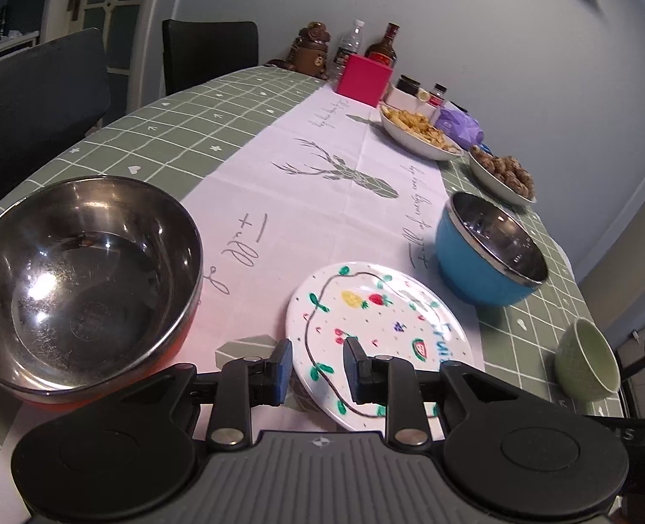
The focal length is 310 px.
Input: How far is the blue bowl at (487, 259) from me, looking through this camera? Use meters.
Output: 0.225 meters
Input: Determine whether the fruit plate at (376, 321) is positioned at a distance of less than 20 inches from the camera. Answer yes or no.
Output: yes
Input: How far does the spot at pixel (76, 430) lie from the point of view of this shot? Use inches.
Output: 1.9 inches
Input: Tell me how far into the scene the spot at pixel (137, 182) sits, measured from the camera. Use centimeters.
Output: 14.5 centimeters
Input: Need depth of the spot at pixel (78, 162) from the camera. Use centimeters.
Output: 24.1 centimeters
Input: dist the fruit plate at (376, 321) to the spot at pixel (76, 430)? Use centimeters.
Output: 19.7 centimeters
